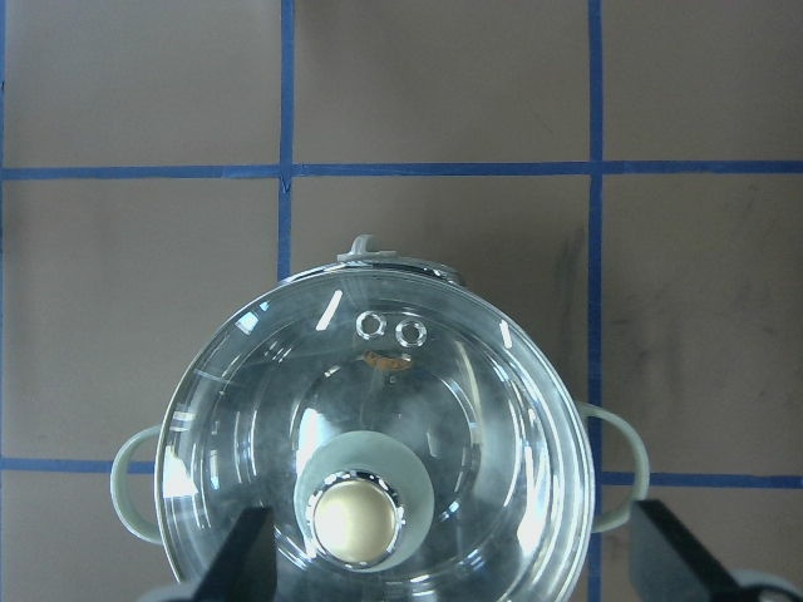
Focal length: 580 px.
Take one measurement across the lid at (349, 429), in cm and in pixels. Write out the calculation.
Real span ≈ 23.1 cm
Opposite edges: (163, 429), (581, 429)
Apparent span = 581 − 163 = 418 px
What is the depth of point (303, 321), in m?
0.35
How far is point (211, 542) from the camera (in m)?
0.34
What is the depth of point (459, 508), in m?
0.38
